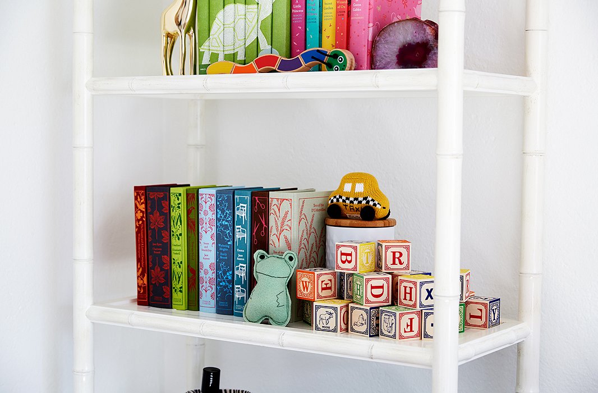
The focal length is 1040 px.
how far away is the knitted yellow taxi toy at (x=359, y=199) from the camera in this shot
Round it. Say it as you would aloud.
one hundred sixty-five centimetres
the depth at the red book at (x=141, y=243)? Round it. Say it as you would aloud.
one hundred seventy-seven centimetres
Distance from camera to the blue book at (x=225, y=248): does it exceed 400 centimetres? (yes/no)
no
the depth at the surface at (x=387, y=7)? Round it. Say it as you would aloud.
one hundred sixty-one centimetres
Measure the red book at (x=141, y=243) to the green frog plush toy at (x=271, y=289), straight line. Round it. Say it as you would aloud.
twenty-seven centimetres
What depth would a depth sensor at the camera report for the green frog plush toy at (x=271, y=289)? Round it. Say it as you would aloud.
one hundred sixty-three centimetres
Could you estimate how far the wooden caterpillar pull toy at (x=289, y=64) is from the camera? Round it. Say it as you would aloud.
one hundred sixty-one centimetres
